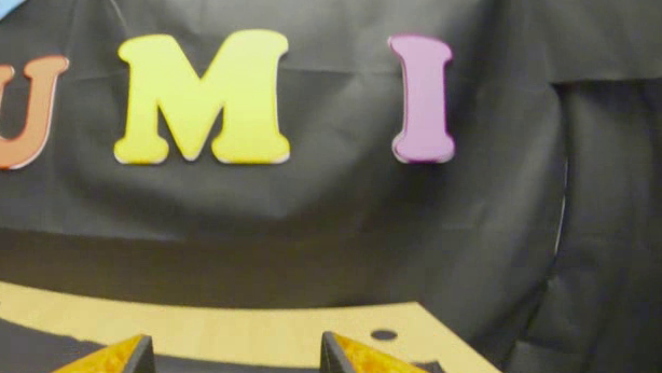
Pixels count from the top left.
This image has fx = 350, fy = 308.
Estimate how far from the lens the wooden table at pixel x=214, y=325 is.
0.601 m
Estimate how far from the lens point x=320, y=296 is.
0.734 m
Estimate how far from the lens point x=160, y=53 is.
0.613 m
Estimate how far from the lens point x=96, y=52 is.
0.565 m
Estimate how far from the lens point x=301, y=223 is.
0.685 m
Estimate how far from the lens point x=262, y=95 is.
0.664 m
